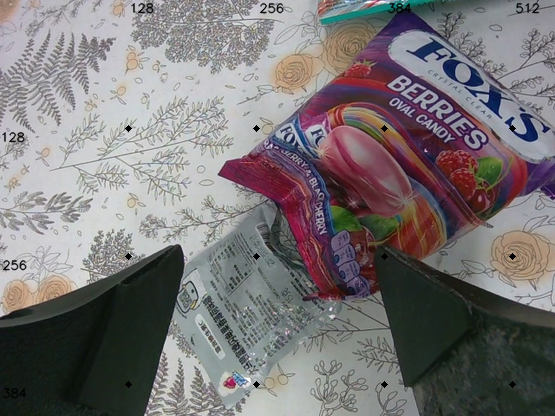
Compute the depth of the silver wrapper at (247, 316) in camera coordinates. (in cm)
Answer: 20.3 centimeters.
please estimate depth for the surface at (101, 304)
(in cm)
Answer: 8.4 centimeters.
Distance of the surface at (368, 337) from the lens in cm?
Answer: 19.3 centimeters.
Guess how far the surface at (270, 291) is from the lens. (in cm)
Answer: 19.5 centimeters.
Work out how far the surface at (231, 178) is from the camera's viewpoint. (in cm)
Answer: 19.4 centimeters.
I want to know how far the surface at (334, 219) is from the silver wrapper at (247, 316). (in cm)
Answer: 8.1 centimeters.
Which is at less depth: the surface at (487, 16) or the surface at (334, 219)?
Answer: The surface at (334, 219).
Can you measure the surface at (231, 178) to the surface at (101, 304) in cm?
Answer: 12.0 centimeters.
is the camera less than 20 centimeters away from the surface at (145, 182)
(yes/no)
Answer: No.
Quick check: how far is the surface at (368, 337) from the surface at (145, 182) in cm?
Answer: 18.9 centimeters.
